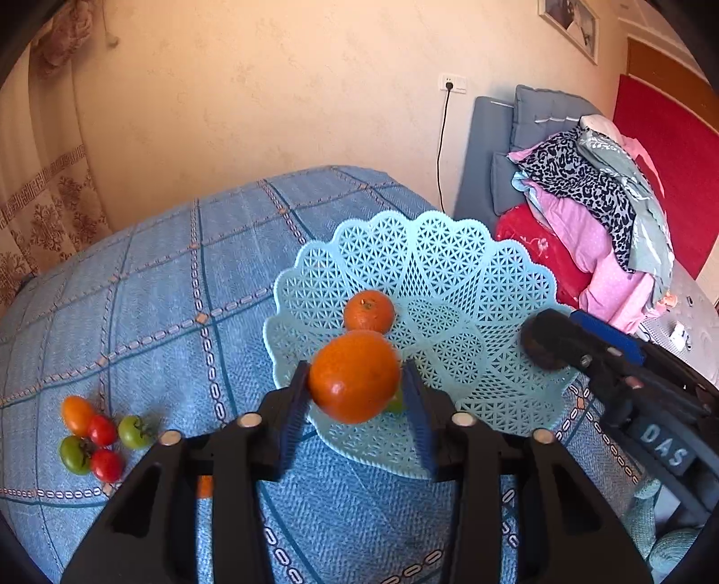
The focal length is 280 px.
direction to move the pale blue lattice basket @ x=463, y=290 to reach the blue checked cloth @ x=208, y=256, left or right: left
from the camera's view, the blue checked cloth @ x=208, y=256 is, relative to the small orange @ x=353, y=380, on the left.
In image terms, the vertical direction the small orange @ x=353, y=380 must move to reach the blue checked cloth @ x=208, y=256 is up.
